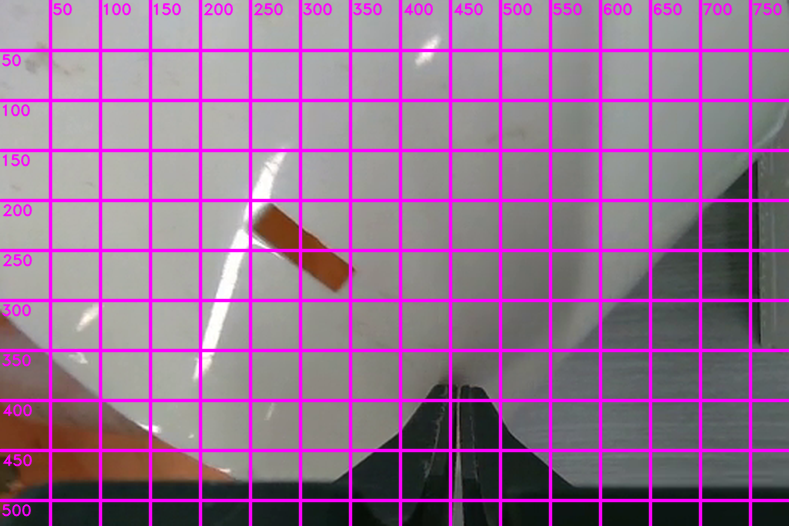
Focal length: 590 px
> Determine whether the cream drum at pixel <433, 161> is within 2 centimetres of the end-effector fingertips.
nope
